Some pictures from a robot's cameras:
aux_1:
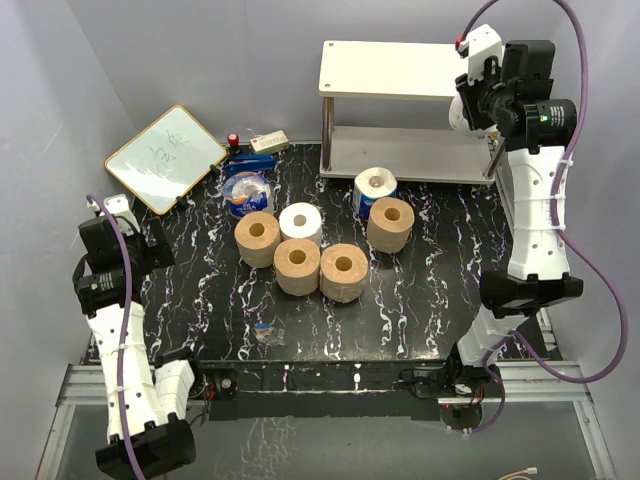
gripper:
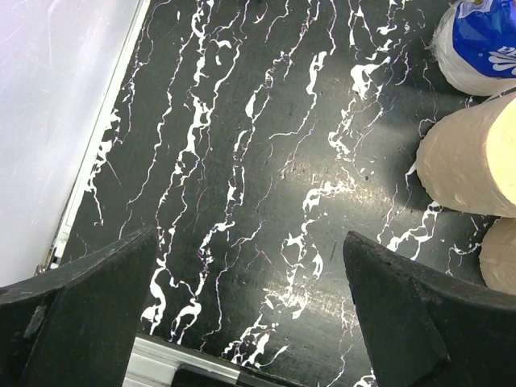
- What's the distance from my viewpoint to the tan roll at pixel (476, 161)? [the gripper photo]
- 26.2cm
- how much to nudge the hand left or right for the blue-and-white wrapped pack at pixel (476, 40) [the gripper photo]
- Right: 20.3cm
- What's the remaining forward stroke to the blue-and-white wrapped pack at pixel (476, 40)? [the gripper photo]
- 20.9cm
